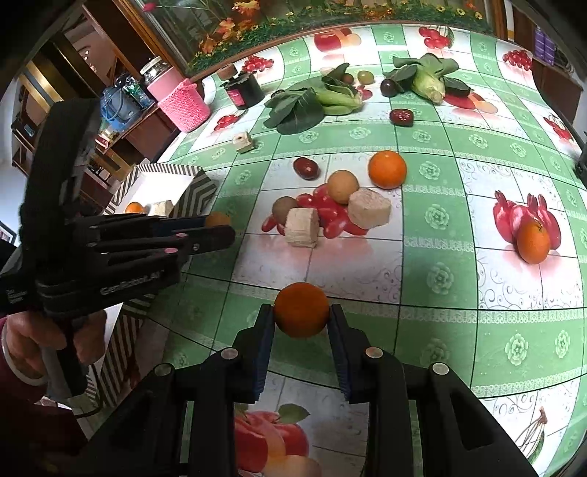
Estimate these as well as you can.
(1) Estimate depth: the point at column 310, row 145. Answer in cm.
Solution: 22.7
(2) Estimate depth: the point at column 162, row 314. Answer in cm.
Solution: 19.9
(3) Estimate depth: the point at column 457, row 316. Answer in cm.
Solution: 11.8
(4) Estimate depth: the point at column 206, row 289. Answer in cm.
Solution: 19.3
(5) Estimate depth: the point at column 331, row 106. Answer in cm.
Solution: 23.0
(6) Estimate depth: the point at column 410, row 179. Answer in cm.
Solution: 17.0
